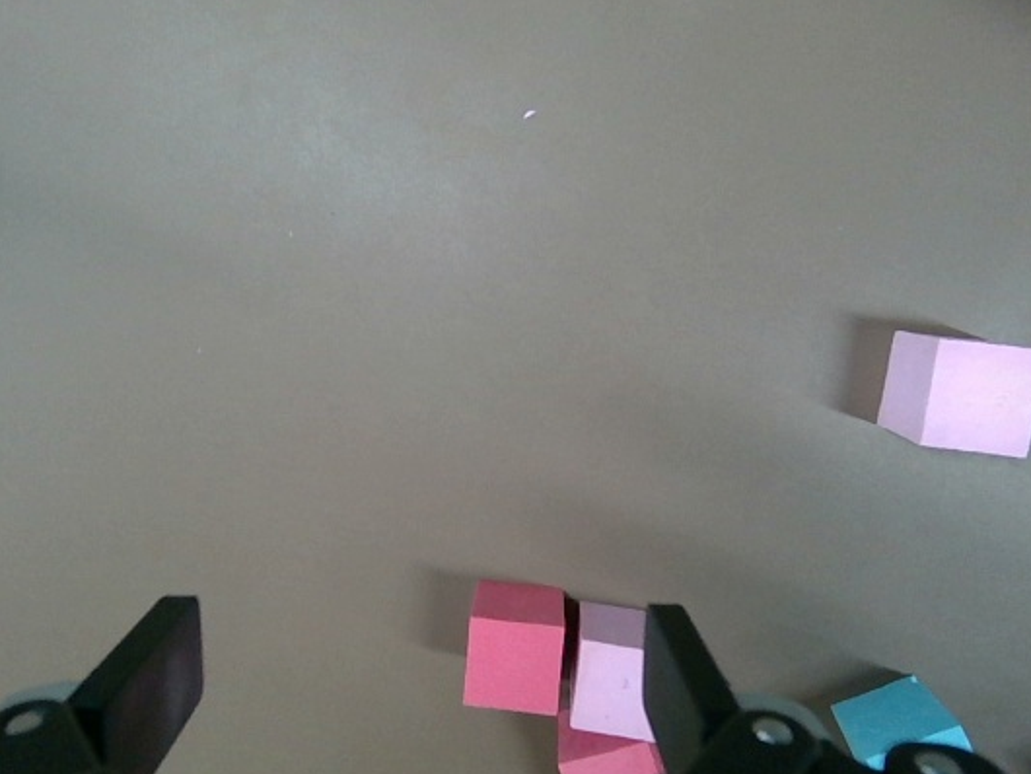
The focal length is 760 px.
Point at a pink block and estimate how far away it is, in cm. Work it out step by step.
Pixel: (605, 708)
Opposite edges: (611, 733), (620, 607)
Apparent size = sqrt((620 - 611)^2 + (733 - 607)^2) = 126 px
Actual size ≈ 7.9 cm
Distance = focal length * actual size / apparent size = 760 * 7.9 / 126 = 47.7 cm
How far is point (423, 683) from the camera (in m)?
0.544
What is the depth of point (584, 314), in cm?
50.6
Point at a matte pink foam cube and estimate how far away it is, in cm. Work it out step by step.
Pixel: (959, 393)
Opposite edges: (954, 448), (969, 340)
Apparent size = sqrt((969 - 954)^2 + (448 - 340)^2) = 109 px
Actual size ≈ 6.2 cm
Distance = focal length * actual size / apparent size = 760 * 6.2 / 109 = 43.2 cm
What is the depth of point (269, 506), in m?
0.543
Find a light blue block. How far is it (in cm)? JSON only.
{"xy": [886, 718], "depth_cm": 48.0}
